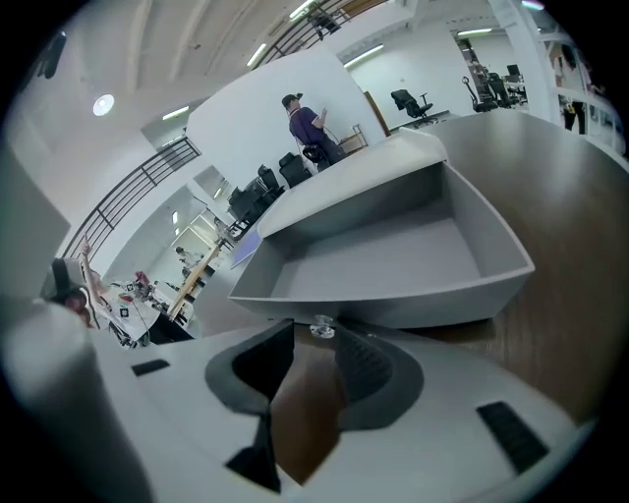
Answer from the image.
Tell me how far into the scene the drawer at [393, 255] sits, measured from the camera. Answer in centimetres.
It's 13.6 centimetres away.

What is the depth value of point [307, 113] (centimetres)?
It's 136.8 centimetres away.

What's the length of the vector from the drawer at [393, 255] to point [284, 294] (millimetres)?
Approximately 141 millimetres.

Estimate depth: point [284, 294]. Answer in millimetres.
It's 192 millimetres away.

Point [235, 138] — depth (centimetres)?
The depth is 272.9 centimetres.

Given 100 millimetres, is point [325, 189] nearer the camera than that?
no

